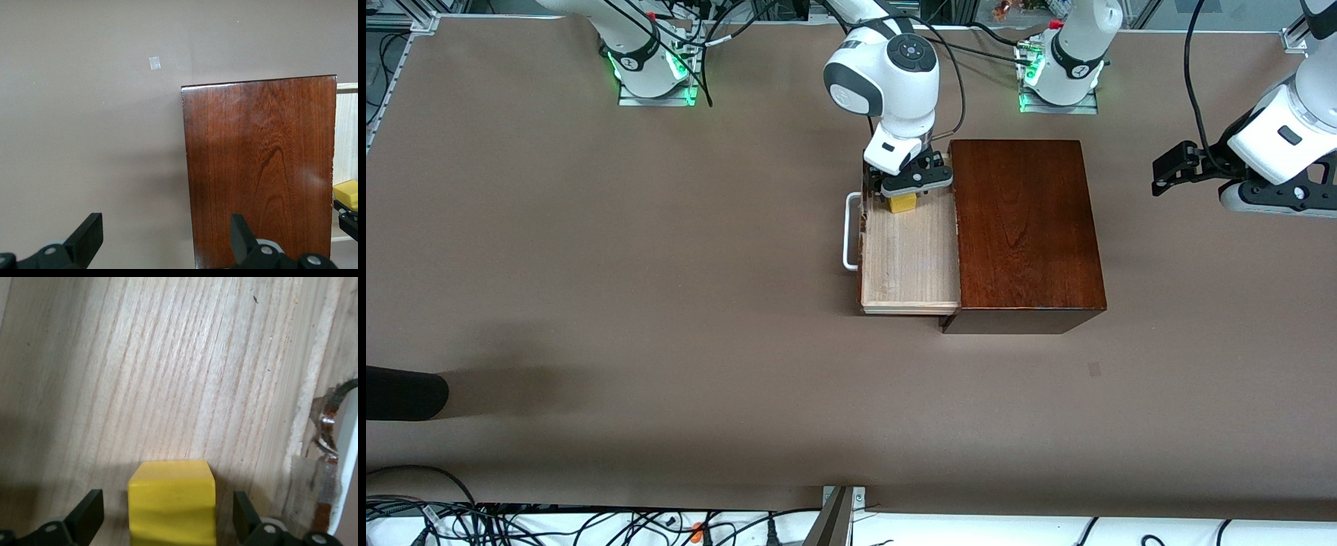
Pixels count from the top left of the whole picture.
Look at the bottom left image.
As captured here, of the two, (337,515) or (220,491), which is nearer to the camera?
(337,515)

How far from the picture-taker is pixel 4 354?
186mm

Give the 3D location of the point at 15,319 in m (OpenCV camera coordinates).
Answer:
(-0.128, -0.072, 0.185)

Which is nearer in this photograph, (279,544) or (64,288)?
(279,544)

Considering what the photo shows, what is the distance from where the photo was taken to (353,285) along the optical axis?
0.148m

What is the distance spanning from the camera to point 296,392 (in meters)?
0.171

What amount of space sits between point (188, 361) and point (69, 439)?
0.368ft

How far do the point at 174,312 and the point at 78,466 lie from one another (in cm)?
14.2

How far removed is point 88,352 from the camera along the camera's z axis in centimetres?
18.3

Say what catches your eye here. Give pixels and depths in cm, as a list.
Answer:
- block (172, 508): 13.7 cm

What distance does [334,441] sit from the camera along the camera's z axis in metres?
0.136

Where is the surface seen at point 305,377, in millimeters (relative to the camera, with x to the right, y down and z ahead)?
(93, -25, 167)

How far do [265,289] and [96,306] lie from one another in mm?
131

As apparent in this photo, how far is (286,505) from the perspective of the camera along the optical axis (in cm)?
16.8

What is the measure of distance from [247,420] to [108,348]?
0.399 ft

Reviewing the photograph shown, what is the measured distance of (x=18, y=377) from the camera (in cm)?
18.6

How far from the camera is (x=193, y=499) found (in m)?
0.136

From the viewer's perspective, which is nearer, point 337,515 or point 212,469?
point 337,515
